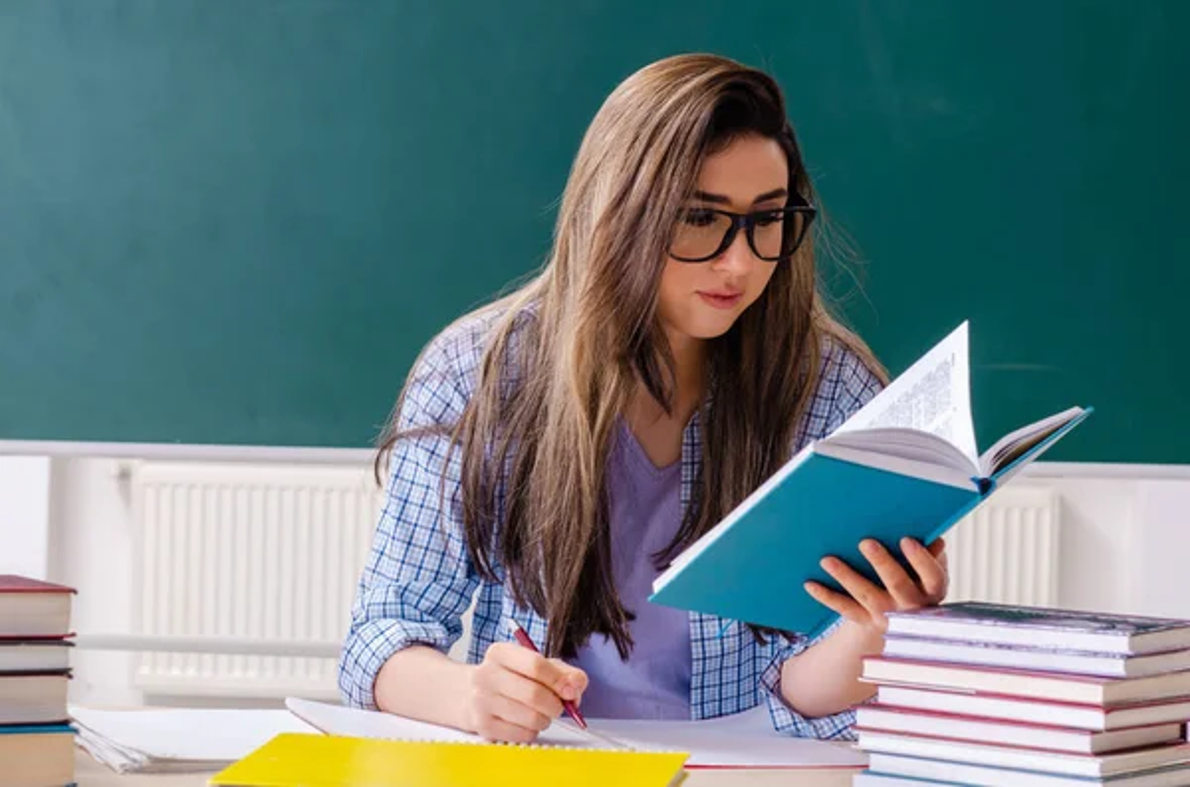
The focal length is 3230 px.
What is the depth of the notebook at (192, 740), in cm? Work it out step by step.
Opposite edges: (73, 727), (313, 729)
True size ≈ 20.9 cm
Size in the image = √((313 − 73)² + (729 − 727)²) = 240 px
Distance from the camera = focal length × true size / size in the image = 3230 × 20.9 / 240 = 281.3 cm
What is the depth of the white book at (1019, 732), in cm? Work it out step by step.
Opposite edges: (856, 722), (1179, 741)
True size ≈ 24.9 cm
Size in the image = √((1179 − 856)² + (741 − 722)²) = 324 px
Distance from the camera = focal length × true size / size in the image = 3230 × 24.9 / 324 = 248.2 cm
